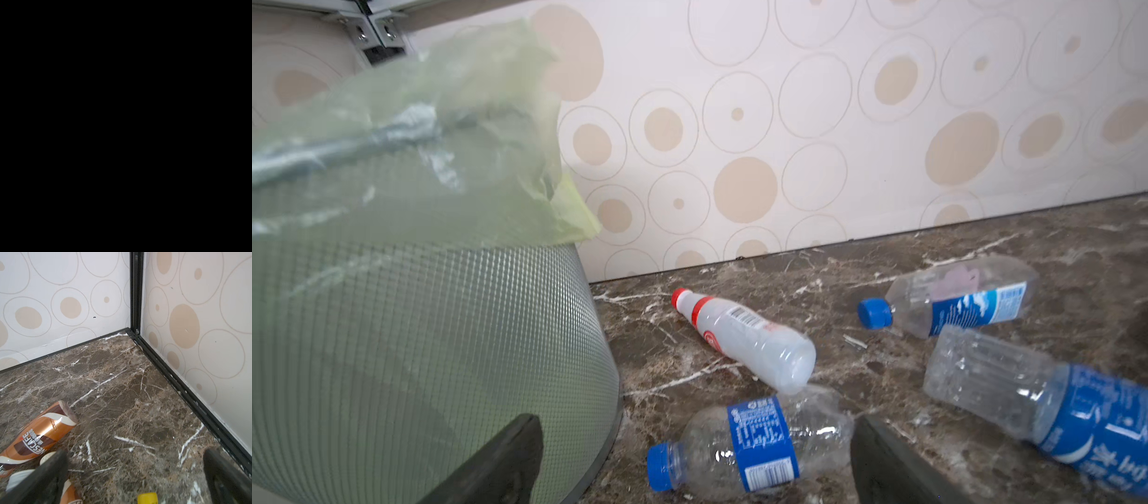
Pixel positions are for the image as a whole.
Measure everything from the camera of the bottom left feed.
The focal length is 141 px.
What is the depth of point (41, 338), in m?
0.428
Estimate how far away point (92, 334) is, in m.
0.499
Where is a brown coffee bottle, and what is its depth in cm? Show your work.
Location: (36, 439)
Edges: (15, 438), (32, 458)
Size in the image = sqrt((32 - 15)^2 + (458 - 438)^2) = 26 px
Physical size ≈ 4.3 cm
Distance = focal length * physical size / size in the image = 141 * 4.3 / 26 = 23.3 cm
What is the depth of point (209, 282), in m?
0.263
